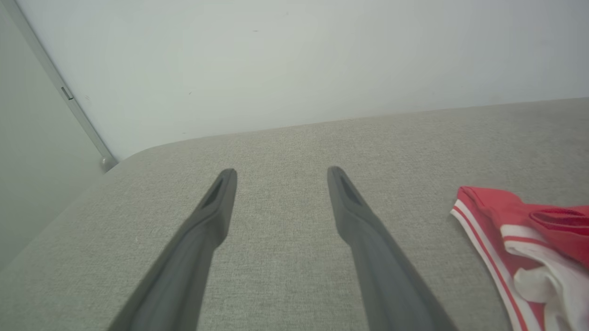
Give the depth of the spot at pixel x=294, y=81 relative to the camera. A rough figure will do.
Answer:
0.56 m
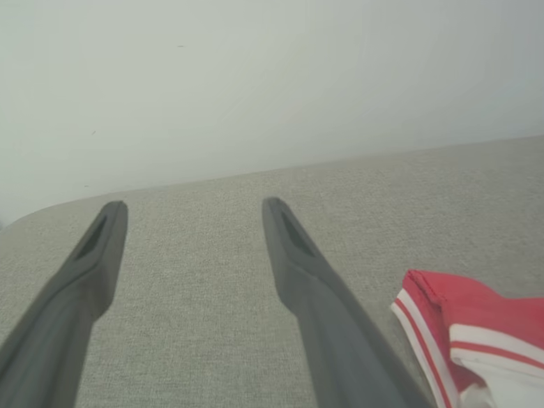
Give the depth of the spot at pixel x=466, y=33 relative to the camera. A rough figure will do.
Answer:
0.55 m
